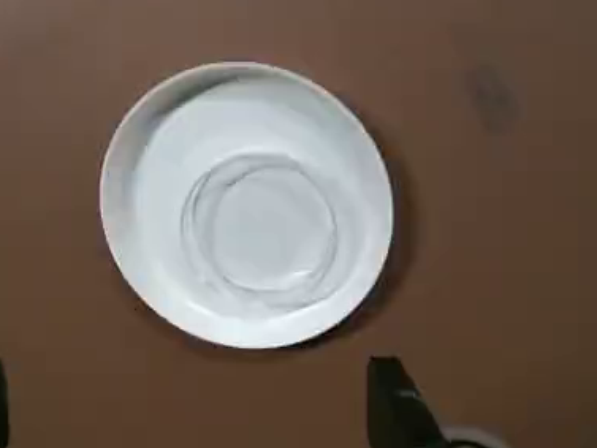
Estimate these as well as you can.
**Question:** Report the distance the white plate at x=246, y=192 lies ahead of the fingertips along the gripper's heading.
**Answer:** 23.9 cm

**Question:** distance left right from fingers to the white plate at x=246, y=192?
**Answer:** Right by 2.1 cm

